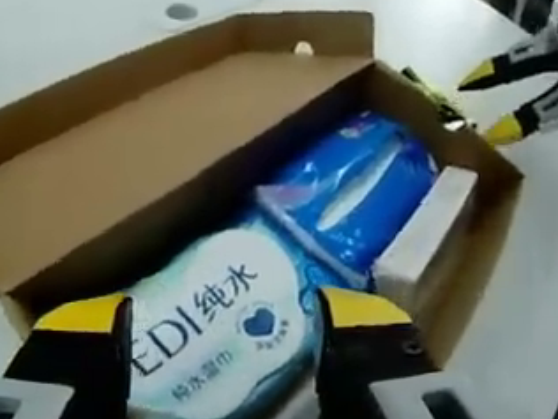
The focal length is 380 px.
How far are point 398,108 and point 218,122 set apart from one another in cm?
14.6

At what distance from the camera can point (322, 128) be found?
263 millimetres

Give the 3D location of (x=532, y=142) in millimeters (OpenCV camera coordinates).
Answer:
(355, -68, 427)

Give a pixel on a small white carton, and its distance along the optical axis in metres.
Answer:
(428, 227), 0.230 metres

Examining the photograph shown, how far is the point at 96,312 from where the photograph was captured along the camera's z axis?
0.302ft

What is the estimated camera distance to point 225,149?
195mm

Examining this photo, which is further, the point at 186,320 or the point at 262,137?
the point at 262,137

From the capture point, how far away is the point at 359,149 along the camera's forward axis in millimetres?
255

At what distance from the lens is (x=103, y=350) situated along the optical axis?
7.8 cm

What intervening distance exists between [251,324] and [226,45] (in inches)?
10.91

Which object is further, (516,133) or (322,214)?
(516,133)

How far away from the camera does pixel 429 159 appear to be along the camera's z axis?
0.275 metres

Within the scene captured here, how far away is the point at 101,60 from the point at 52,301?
0.278 metres

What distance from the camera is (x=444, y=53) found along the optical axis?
492 mm

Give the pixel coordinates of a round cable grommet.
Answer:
(182, 11)

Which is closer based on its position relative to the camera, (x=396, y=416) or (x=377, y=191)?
(x=396, y=416)

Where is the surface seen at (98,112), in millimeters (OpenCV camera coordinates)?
(-147, -76, 272)

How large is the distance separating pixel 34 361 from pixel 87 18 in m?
0.433

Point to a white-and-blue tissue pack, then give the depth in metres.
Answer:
[207, 342], 0.165 metres

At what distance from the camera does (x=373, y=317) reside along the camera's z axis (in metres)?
0.098

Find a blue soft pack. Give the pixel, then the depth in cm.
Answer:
(357, 191), 23.6 cm
